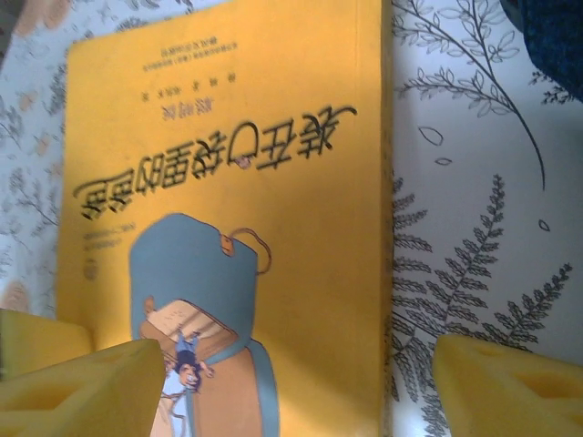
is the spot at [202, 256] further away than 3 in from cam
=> yes
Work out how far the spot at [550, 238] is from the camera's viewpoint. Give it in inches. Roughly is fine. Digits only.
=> 4
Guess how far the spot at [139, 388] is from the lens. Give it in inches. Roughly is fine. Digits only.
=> 3
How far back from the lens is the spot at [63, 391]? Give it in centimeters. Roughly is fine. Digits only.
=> 7
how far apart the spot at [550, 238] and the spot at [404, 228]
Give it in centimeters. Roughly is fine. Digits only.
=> 4
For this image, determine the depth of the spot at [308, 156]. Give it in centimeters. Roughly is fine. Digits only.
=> 11
